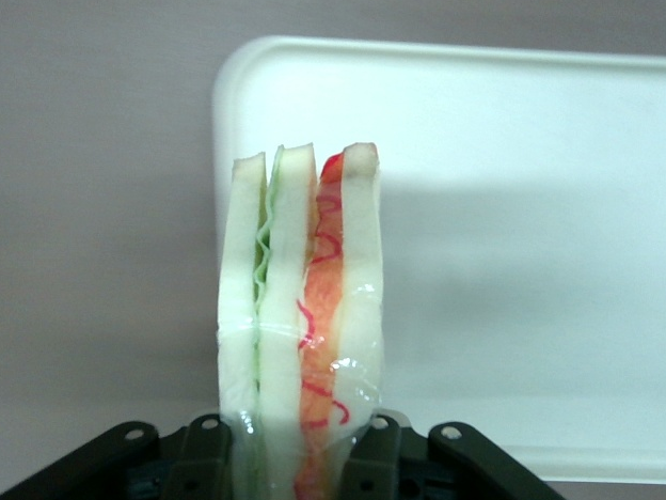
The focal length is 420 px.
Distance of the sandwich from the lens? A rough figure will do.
Roughly 11 centimetres.
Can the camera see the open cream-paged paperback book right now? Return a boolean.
False
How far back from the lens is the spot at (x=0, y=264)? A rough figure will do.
Roughly 25 centimetres.
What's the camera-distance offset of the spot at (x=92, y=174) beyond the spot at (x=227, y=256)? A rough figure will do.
Roughly 12 centimetres.
